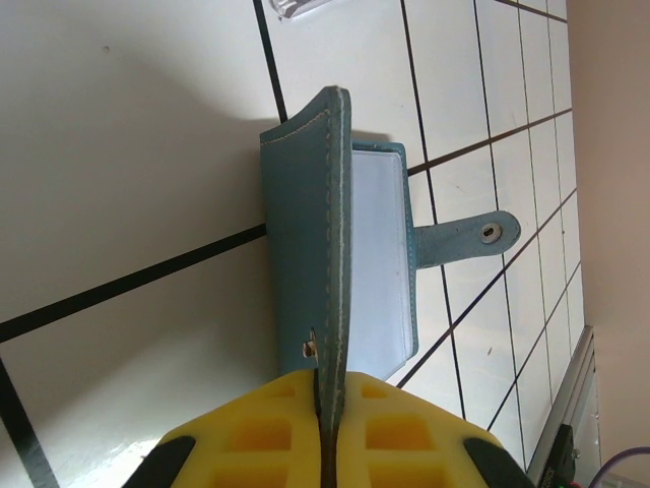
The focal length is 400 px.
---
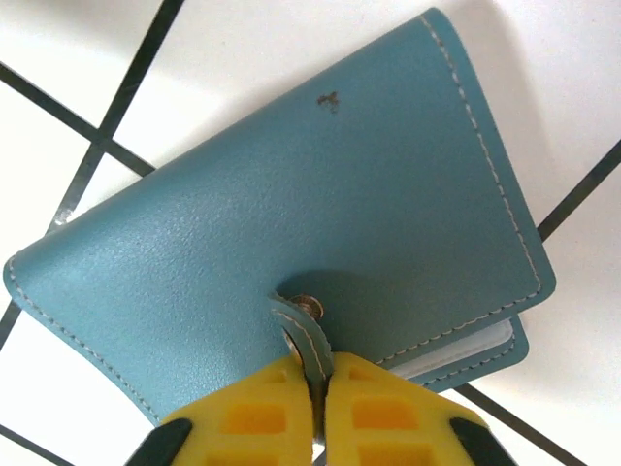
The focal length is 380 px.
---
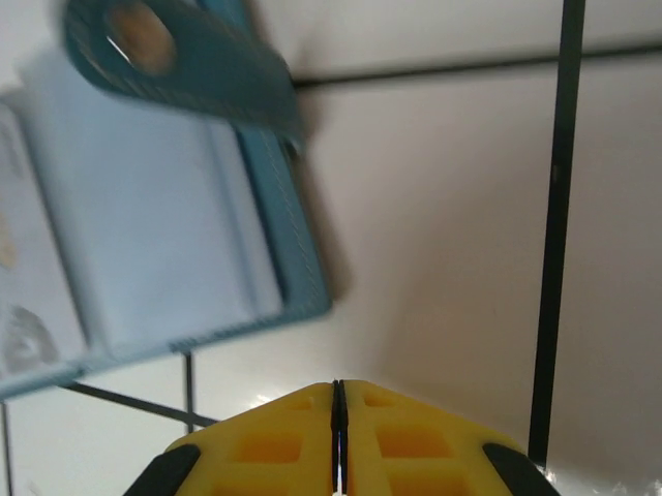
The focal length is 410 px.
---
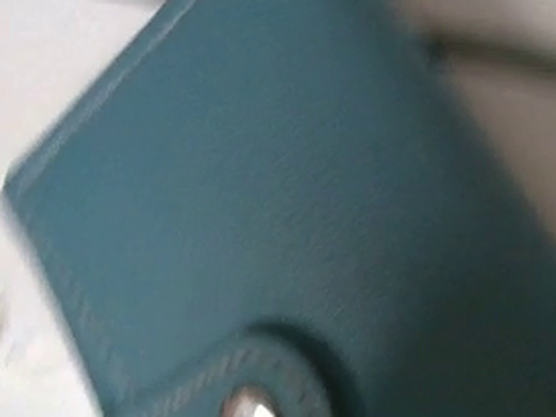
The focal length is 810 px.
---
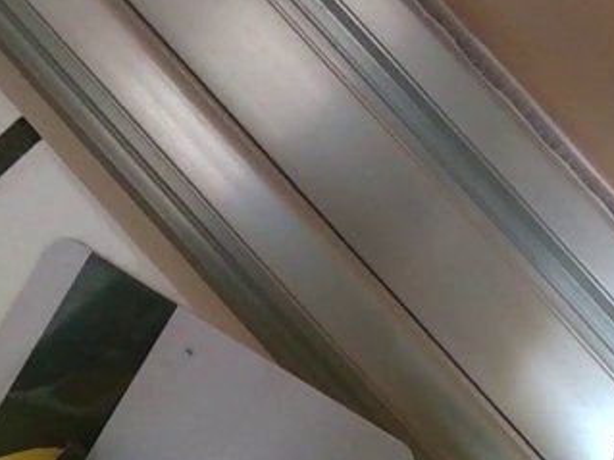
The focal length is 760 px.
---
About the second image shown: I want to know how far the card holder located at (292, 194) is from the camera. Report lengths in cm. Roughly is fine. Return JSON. {"result_cm": 8}
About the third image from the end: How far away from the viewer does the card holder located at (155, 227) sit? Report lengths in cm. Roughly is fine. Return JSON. {"result_cm": 13}
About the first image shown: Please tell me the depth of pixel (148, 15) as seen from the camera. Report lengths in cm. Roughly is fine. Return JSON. {"result_cm": 11}
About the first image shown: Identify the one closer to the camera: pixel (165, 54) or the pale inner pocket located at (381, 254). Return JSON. {"result": "pixel (165, 54)"}
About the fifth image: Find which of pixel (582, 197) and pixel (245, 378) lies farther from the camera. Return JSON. {"result": "pixel (582, 197)"}
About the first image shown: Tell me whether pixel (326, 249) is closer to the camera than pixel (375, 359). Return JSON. {"result": true}
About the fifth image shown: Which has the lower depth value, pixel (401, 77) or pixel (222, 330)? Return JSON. {"result": "pixel (222, 330)"}
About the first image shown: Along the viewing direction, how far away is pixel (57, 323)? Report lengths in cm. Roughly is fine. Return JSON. {"result_cm": 9}
